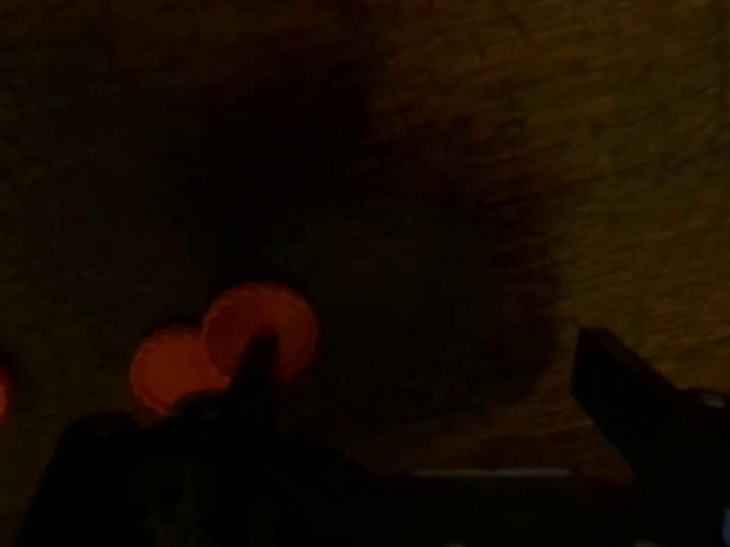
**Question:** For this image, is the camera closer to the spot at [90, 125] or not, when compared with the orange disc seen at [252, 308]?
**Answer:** yes

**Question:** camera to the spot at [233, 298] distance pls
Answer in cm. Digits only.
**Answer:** 14.4

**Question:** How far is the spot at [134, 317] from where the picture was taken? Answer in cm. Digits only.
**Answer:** 14.9

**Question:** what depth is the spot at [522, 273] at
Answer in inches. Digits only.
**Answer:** 6.3

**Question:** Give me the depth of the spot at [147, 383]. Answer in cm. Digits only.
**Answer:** 15.5

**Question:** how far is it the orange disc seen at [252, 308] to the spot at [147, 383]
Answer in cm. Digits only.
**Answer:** 4.0

